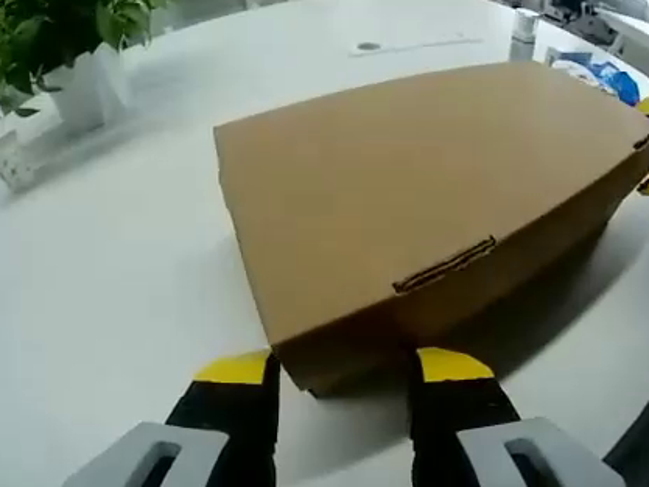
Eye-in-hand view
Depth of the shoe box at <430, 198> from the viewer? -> approximately 124 millimetres
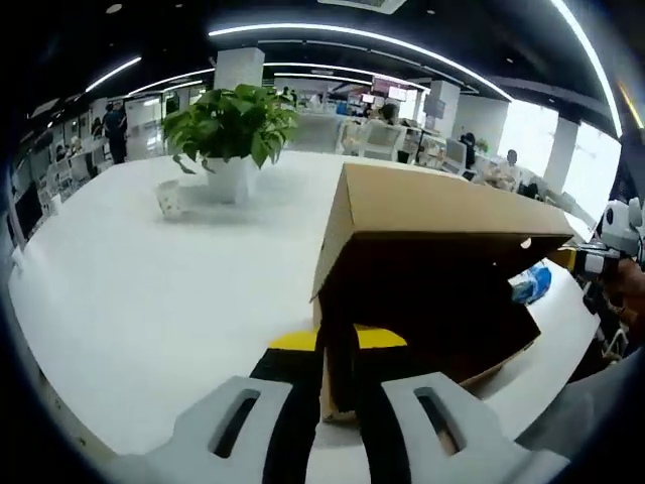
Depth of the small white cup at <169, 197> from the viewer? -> approximately 399 millimetres
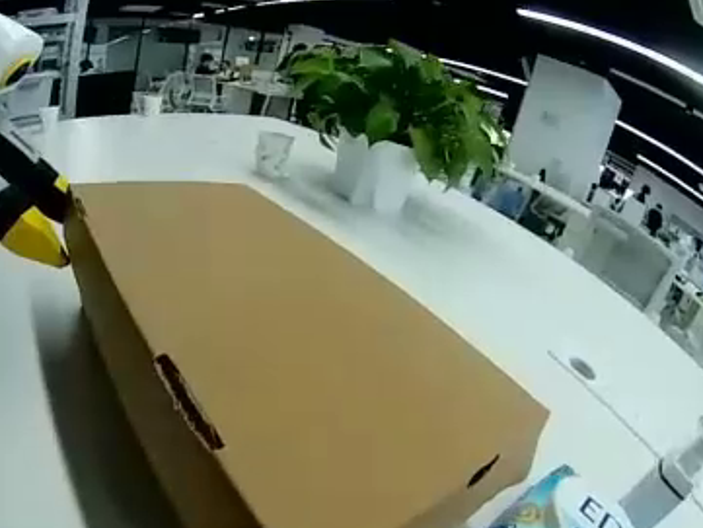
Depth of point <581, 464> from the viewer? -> approximately 281 millimetres
